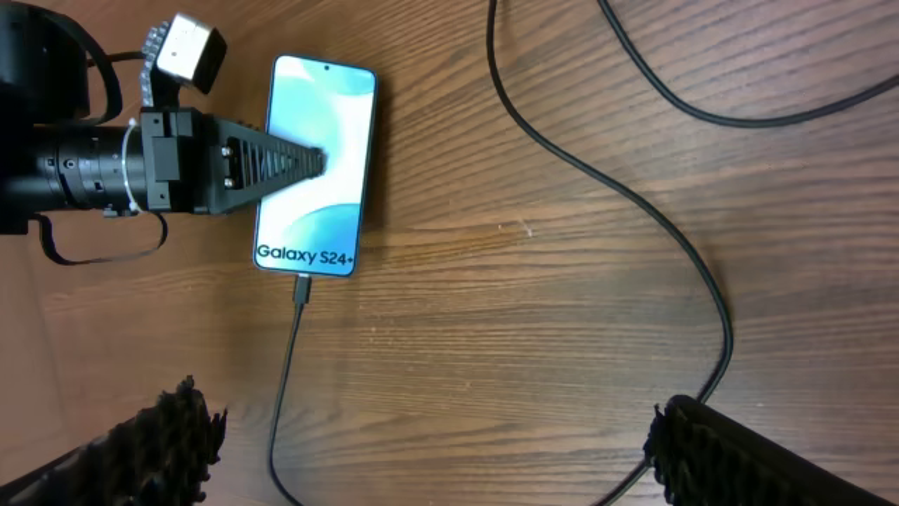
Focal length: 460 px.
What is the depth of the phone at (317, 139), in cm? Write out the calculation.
Actual size ≈ 15.9 cm
Endpoints: (304, 273), (326, 62)
Size in pixels = √((326 - 304)² + (273 - 62)²) = 212 px
Distance from the camera = focal length · actual size / size in pixels = 460 · 15.9 / 212 = 34.5 cm
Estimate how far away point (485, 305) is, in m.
0.351
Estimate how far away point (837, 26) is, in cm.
23.0
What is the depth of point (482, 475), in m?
0.375
